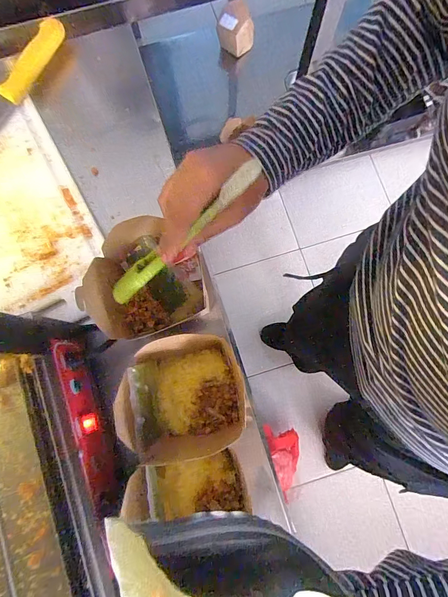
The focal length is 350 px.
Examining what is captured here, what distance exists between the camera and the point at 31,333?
371 mm

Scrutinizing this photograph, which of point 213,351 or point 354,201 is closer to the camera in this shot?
point 213,351

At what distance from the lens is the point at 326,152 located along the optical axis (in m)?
0.353

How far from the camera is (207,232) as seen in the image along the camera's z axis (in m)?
0.316

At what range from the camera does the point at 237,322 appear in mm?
1354

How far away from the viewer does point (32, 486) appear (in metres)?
0.315

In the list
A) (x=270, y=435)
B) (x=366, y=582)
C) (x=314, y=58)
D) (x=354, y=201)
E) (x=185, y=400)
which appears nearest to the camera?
(x=366, y=582)

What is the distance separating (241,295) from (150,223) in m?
1.002

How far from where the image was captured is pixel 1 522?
1.022 ft

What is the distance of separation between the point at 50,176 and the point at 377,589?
1.802ft

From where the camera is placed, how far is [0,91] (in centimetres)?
49.3

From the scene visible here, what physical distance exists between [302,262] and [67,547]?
1.210 m

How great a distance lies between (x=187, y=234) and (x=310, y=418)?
1.101m

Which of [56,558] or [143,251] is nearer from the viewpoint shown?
[56,558]

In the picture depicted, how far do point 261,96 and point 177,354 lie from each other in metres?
1.423

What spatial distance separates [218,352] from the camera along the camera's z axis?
43.9 cm

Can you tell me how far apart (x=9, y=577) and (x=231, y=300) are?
43.44 inches

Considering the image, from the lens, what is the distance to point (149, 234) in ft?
1.298

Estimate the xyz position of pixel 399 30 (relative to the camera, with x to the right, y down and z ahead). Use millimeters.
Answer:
(147, -224, 292)

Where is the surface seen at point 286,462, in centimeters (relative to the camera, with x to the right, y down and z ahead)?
(18.8, 49.5, 105.6)

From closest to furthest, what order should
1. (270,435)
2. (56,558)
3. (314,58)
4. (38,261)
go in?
1. (56,558)
2. (38,261)
3. (314,58)
4. (270,435)

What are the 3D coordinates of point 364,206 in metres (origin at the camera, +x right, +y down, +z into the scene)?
(0.522, -0.340, 1.296)

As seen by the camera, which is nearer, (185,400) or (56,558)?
(56,558)
